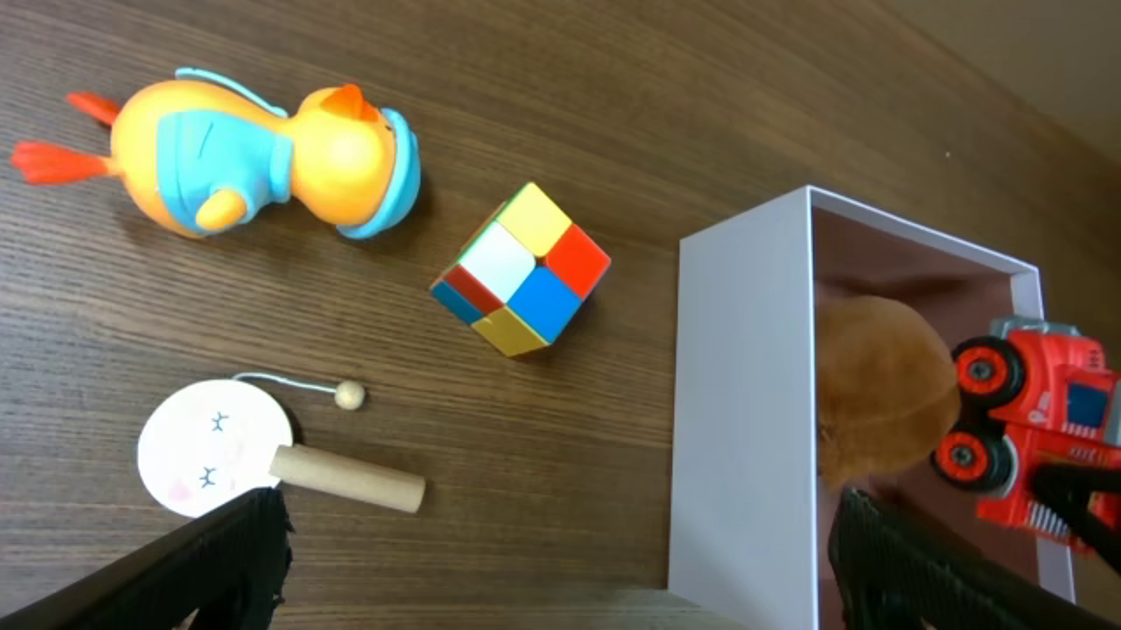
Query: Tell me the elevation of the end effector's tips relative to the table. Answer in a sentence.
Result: The fingertips are 168mm off the table.
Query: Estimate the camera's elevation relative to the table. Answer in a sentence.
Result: The lens's height over the table is 258mm.
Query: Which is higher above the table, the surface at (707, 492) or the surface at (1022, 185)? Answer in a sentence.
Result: The one that's higher is the surface at (707, 492).
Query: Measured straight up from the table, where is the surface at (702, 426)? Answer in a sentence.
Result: Measured up from the table, the surface at (702, 426) is at 27mm.
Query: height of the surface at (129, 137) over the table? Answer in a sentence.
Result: The surface at (129, 137) is 43mm above the table.
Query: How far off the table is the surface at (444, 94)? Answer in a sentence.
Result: Measured up from the table, the surface at (444, 94) is at 0mm.
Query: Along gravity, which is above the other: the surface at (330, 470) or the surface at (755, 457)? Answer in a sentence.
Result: Of the surface at (330, 470) and the surface at (755, 457), the surface at (755, 457) is higher.
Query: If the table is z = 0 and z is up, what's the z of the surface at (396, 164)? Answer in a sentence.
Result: Measured up from the table, the surface at (396, 164) is at 45mm.
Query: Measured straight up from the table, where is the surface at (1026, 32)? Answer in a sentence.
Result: Relative to the table, the height of the surface at (1026, 32) is 43mm.
